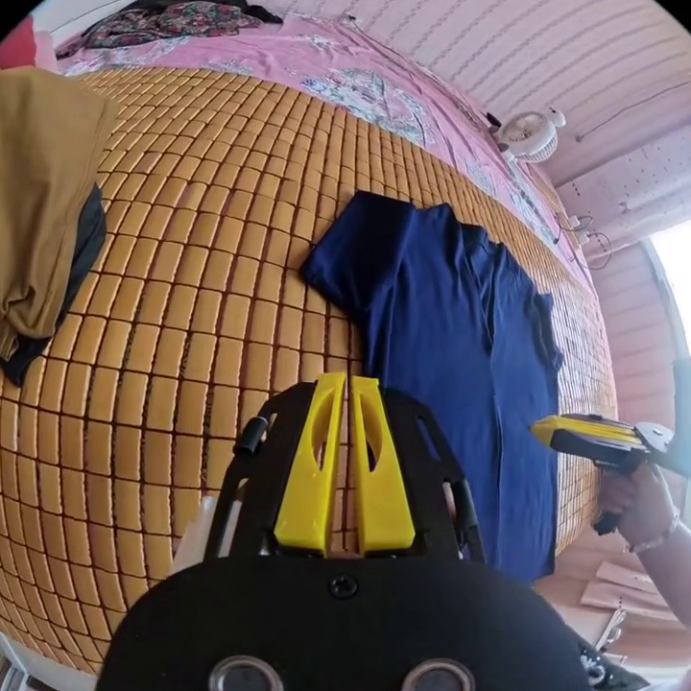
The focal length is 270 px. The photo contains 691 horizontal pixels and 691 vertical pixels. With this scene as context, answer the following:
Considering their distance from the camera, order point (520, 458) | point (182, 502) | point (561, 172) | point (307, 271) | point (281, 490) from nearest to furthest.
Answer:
point (281, 490)
point (182, 502)
point (307, 271)
point (520, 458)
point (561, 172)

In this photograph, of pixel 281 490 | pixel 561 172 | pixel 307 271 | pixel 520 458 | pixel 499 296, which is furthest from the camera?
pixel 561 172

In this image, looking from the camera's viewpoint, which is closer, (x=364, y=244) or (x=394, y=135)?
(x=364, y=244)

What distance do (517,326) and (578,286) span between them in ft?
2.493

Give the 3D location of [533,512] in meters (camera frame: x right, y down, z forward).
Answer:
(0.343, 0.297, 0.356)

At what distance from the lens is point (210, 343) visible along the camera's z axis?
0.723 ft

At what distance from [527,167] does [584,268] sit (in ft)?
1.960

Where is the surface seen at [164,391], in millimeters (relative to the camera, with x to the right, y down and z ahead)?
(-148, 34, 191)

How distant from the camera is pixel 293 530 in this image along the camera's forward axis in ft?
0.186

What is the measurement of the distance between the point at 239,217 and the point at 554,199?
5.573ft

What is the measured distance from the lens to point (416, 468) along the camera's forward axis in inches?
2.90

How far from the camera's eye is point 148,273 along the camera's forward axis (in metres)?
0.211

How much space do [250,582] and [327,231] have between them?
0.322 metres

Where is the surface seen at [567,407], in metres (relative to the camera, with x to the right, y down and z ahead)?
(0.550, 0.140, 0.519)

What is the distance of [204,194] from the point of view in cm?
25.5

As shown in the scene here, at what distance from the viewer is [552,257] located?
0.746 meters

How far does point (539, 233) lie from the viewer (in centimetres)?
75.6

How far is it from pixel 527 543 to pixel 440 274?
19.64 inches

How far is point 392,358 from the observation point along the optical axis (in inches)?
11.93

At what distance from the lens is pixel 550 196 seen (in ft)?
3.578

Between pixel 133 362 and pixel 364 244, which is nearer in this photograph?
pixel 133 362

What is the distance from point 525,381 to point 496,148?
3.381ft

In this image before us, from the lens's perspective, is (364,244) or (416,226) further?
(416,226)
